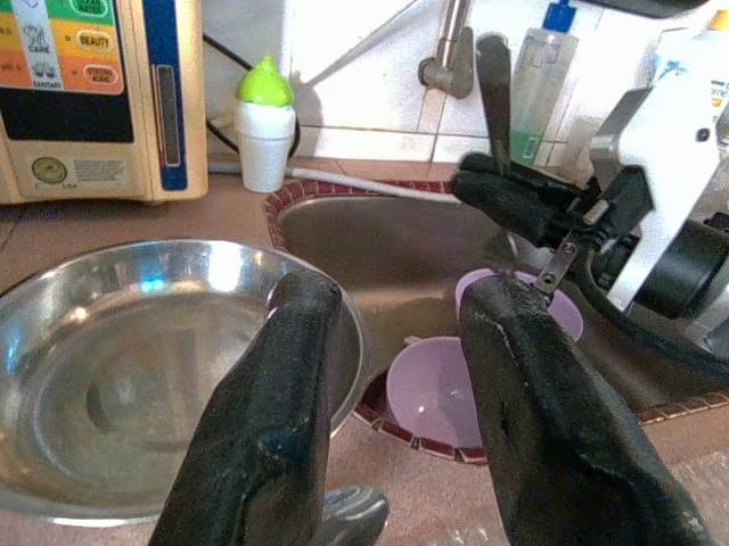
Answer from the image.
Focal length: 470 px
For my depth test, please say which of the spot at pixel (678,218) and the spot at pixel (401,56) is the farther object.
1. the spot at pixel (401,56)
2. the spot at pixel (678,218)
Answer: 1
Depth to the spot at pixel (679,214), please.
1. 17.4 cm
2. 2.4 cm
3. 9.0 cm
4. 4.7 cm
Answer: 1
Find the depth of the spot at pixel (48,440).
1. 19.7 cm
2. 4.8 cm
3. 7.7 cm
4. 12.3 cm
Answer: 1
